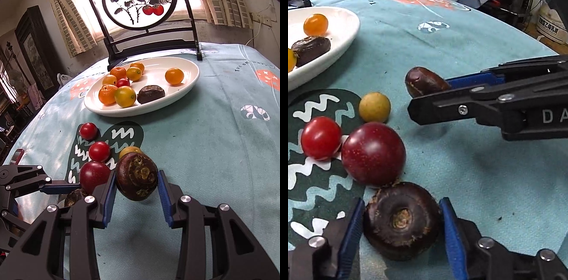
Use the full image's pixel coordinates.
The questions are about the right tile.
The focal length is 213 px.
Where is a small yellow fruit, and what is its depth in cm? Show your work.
Pixel: (374, 106)
Endpoints: (358, 106), (390, 108)
Span in pixels = sqrt((390 - 358)^2 + (108 - 106)^2) = 32 px
True span: about 2.5 cm
Distance = focal length * true span / span in pixels = 213 * 2.5 / 32 = 16.6 cm
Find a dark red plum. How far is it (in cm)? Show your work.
Pixel: (373, 154)
Endpoints: (352, 132), (397, 178)
Span in pixels = sqrt((397 - 352)^2 + (178 - 132)^2) = 64 px
True span: about 3.8 cm
Distance = focal length * true span / span in pixels = 213 * 3.8 / 64 = 12.6 cm
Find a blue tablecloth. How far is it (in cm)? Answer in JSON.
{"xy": [470, 43], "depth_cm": 24.9}
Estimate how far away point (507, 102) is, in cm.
7.2
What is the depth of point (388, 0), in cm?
36.2
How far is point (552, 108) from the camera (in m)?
0.064
